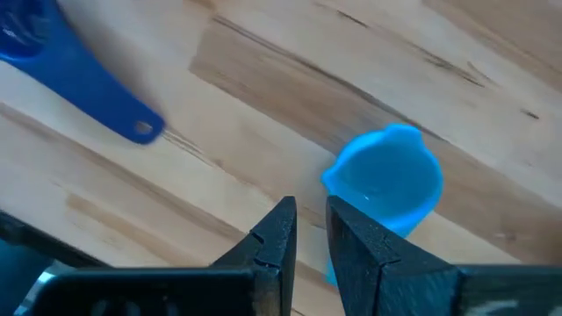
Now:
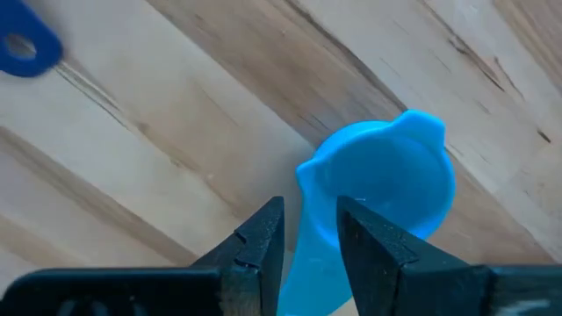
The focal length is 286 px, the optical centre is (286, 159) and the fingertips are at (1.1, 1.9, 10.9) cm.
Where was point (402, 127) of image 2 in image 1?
[389, 138]
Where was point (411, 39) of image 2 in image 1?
[396, 66]
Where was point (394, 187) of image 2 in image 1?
[395, 180]
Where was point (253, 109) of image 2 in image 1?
[289, 137]
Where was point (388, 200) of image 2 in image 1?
[392, 191]
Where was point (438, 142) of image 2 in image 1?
[419, 144]
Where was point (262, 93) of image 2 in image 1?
[293, 126]
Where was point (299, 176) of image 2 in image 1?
[324, 180]
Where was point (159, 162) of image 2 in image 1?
[231, 183]
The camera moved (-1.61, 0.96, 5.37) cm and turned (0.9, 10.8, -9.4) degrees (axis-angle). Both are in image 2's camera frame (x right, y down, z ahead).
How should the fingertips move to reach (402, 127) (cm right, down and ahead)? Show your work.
Same point in image 1: (389, 138)
Lens distortion: small
With the camera's turn undone = (389, 138) rotated by (-0.9, -10.8, 9.4) degrees = (333, 155)
Disparity in x = 333 - 402 = -69 px
Pixels from centre = 333 - 286 = 47 px
Depth = (focal length × move right - pixels from centre × move ahead) / disparity = (286 × (-1.61) - 47 × 5.37) / (-69) = (-460.46 - 252.39) / (-69) = -712.85 / (-69) = 10.3 cm
Right of the camera = (x - centre x) × depth / focal length = (402 - 286) × 10.3 / 286 = 4.2 cm
Down from the camera = (y - centre y) × depth / focal length = (127 - 159) × 10.3 / 286 = -1.2 cm
From the fingertips = (right, down, depth) - fingertips = (4.2, -1.2, 10.3) - (1.1, 1.9, 10.9) = (3.1, -3.1, -0.6) cm
Between the fingers? no
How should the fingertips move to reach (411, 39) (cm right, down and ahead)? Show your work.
Same point in image 1: (396, 66)
Lens distortion: small
With the camera's turn undone = (396, 66) rotated by (-0.9, -10.8, 9.4) degrees = (350, 90)
Disparity in x = 350 - 411 = -61 px
Pixels from centre = 350 - 286 = 64 px
Depth = (focal length × move right - pixels from centre × move ahead) / disparity = (286 × (-1.61) - 64 × 5.37) / (-61) = (-460.46 - 343.68) / (-61) = -804.14 / (-61) = 13.2 cm
Right of the camera = (x - centre x) × depth / focal length = (411 - 286) × 13.2 / 286 = 5.8 cm
Down from the camera = (y - centre y) × depth / focal length = (39 - 159) × 13.2 / 286 = -5.5 cm
From the fingertips = (right, down, depth) - fingertips = (5.8, -5.5, 13.2) - (1.1, 1.9, 10.9) = (4.7, -7.4, 2.3) cm
Between the fingers? no
